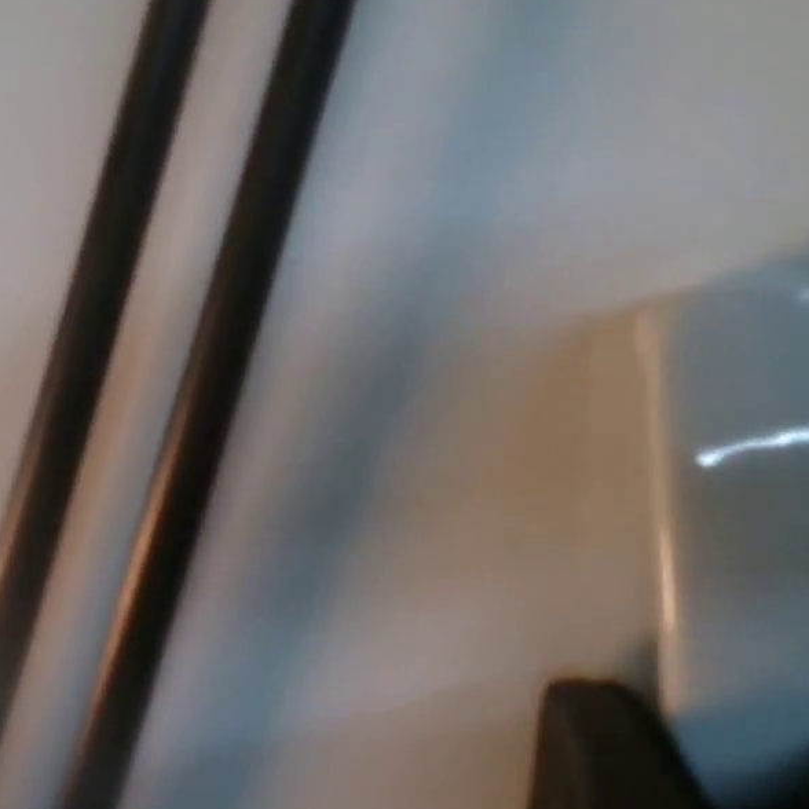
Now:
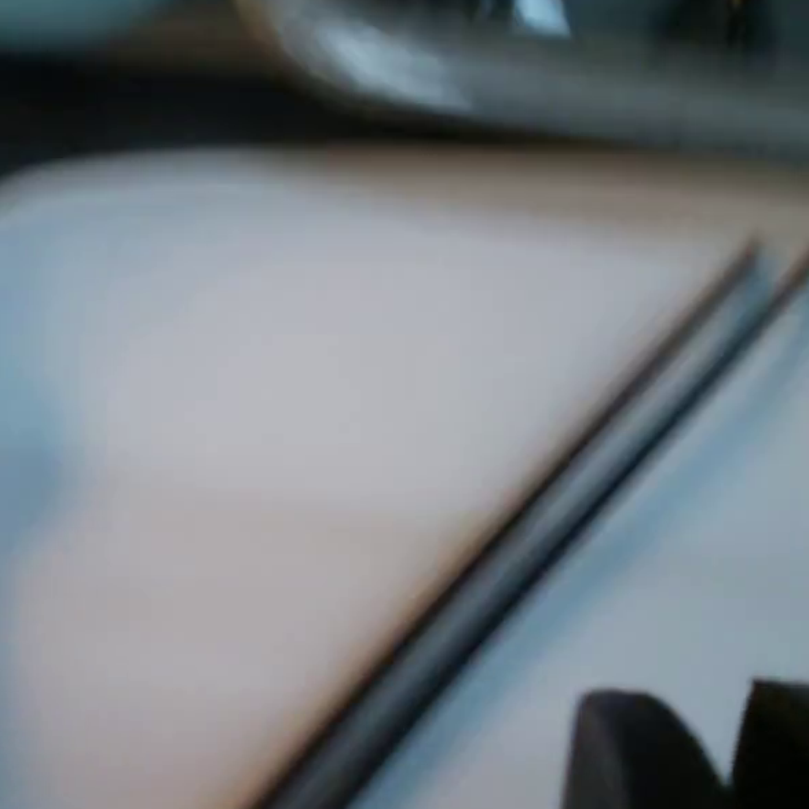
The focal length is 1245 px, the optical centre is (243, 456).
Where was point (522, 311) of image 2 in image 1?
out of view
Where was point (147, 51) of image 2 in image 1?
out of view
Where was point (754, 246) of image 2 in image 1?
out of view
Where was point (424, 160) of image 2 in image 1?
out of view
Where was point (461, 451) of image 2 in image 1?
out of view
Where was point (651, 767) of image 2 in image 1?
on the gripper
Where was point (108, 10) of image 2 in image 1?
out of view
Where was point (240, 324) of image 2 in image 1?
out of view
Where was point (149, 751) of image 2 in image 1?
out of view
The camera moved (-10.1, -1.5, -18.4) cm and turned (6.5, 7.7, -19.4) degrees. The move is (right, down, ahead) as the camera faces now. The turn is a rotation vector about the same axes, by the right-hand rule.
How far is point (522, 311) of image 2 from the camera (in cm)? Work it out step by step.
Same point in image 1: out of view, so can't triangulate
Depth by eye ≈ 28.6 cm
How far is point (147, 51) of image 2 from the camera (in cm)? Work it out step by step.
Same point in image 1: out of view, so can't triangulate
Depth by eye ≈ 28.7 cm
